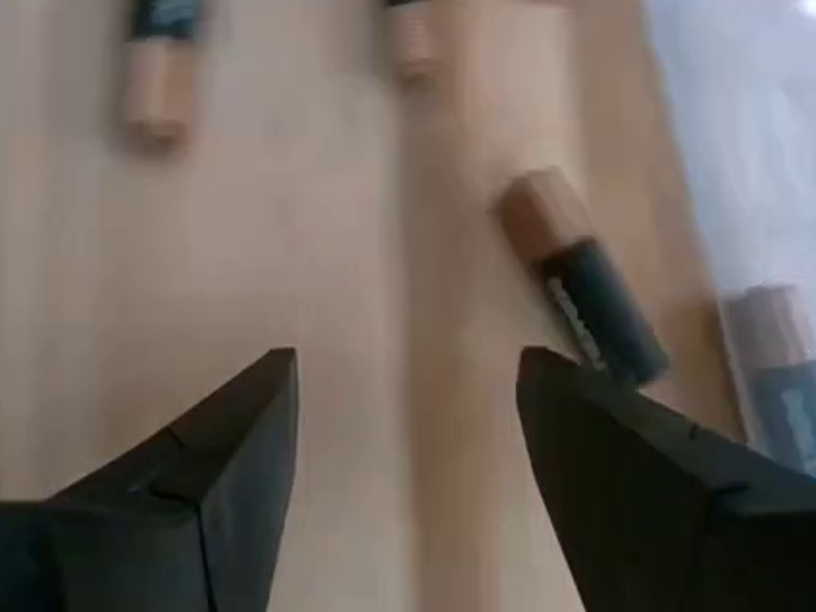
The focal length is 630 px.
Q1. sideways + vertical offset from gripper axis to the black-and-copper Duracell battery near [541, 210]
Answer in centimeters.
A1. right: 2.8 centimeters, then up: 2.1 centimeters

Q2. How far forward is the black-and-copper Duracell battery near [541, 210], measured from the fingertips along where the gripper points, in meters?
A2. 0.032 meters

